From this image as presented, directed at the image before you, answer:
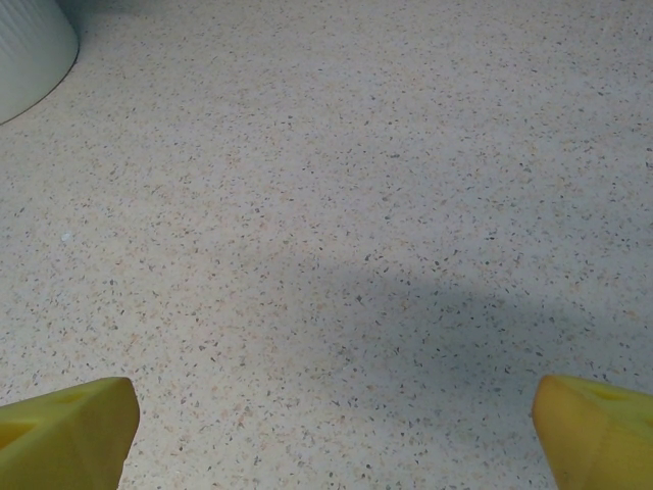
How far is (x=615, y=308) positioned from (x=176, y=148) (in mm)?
365

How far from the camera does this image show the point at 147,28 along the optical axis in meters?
0.48

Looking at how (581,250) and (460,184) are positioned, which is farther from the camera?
(460,184)

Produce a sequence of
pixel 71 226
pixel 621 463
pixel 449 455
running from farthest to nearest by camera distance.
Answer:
pixel 71 226, pixel 449 455, pixel 621 463

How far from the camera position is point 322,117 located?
1.187 ft

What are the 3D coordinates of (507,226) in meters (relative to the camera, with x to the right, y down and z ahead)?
(0.127, -0.016, 0.281)

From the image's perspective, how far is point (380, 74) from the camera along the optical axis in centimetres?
38.2

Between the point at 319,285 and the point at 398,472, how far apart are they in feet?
0.40

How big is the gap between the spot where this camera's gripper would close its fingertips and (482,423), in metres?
0.17

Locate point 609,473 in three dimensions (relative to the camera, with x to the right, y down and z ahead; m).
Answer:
(0.050, 0.040, 0.070)

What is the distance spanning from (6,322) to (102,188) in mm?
130

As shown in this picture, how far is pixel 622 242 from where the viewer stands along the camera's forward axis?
26.3 centimetres

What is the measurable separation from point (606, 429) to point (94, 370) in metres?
0.29

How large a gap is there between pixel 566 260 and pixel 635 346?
0.204 feet

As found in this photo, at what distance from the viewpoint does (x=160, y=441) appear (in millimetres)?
240

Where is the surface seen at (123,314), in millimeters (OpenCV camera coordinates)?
(-148, 48, 288)

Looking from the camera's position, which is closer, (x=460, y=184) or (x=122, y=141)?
(x=460, y=184)

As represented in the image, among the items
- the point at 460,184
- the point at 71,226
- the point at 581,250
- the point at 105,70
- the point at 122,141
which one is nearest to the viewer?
the point at 581,250

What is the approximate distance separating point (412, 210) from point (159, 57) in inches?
13.73

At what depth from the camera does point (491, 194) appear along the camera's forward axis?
29.7 centimetres

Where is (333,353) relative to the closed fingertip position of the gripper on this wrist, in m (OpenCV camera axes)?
(0.002, 0.032, 0.160)

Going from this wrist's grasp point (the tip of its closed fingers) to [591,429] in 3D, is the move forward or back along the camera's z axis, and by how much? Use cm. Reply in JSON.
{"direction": "back", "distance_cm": 1.8}

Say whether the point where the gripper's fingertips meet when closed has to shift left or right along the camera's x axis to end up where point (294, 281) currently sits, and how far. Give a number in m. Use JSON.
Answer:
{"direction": "left", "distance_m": 0.025}

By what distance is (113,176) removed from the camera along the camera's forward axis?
0.36 m

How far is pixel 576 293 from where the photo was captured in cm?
25.1

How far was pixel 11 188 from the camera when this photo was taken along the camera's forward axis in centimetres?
37.2

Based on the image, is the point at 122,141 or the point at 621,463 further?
the point at 122,141
